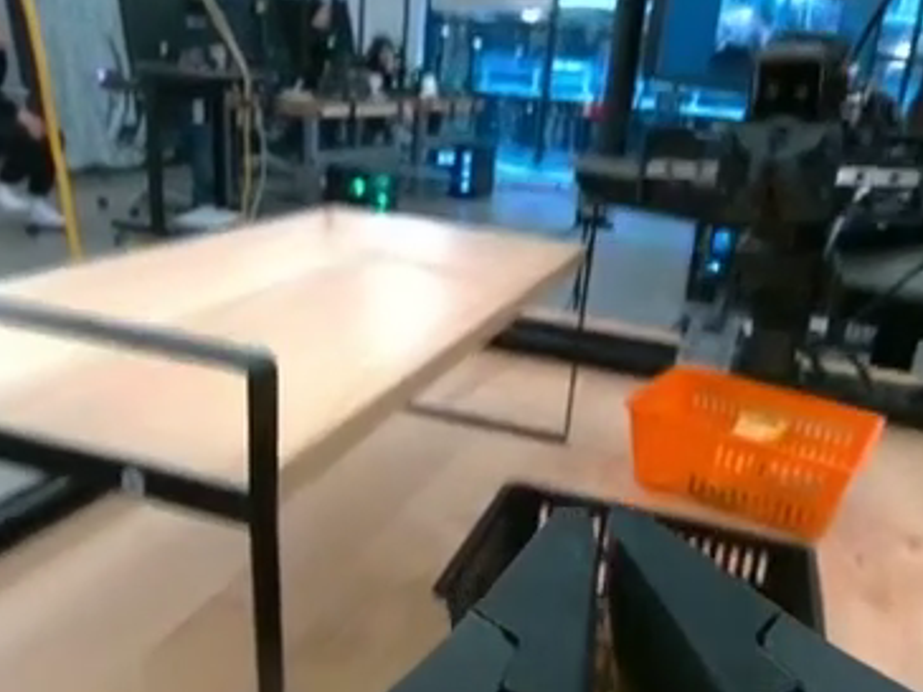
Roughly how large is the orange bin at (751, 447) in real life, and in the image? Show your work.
True size ≈ 14.6 cm
Edges: (629, 408), (851, 480)
Size in the image = sqrt((851 - 629)^2 + (480 - 408)^2) = 233 px
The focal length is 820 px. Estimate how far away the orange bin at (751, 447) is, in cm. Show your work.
Distance from the camera = focal length * true size / size in the image = 820 * 14.6 / 233 = 51.4 cm
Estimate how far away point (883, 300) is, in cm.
95.5
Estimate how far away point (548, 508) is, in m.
0.43
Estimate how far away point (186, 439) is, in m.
0.23
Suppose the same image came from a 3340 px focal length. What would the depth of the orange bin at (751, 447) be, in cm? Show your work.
Distance from the camera = focal length * true size / size in the image = 3340 * 14.6 / 233 = 209.3 cm
